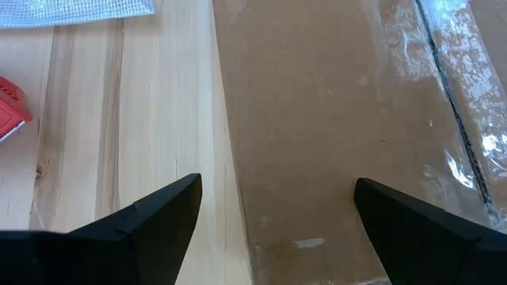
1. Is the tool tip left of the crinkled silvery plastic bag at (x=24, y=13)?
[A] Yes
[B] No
[B]
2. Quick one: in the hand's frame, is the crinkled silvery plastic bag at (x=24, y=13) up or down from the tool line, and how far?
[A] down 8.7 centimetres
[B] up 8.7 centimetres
[B]
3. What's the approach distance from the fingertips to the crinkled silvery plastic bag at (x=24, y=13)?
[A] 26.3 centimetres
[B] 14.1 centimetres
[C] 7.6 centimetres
[B]
